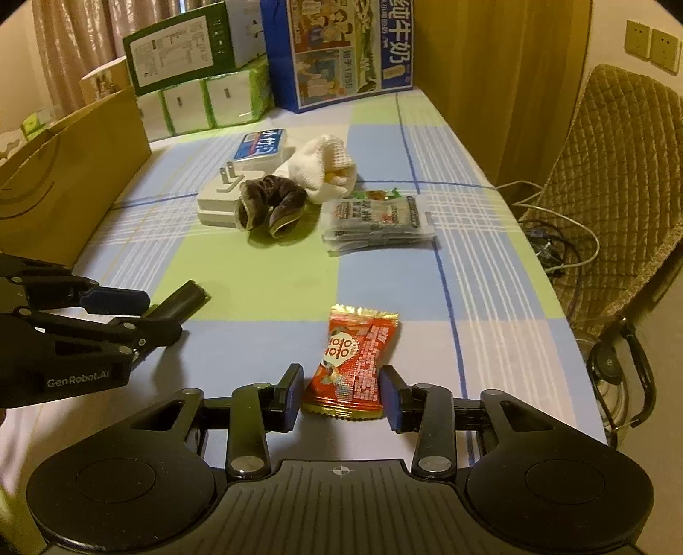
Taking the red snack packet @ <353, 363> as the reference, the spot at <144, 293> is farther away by 5.2 cm.
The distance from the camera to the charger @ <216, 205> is 26.5 cm.
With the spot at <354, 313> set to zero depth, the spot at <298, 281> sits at 4.9 cm.
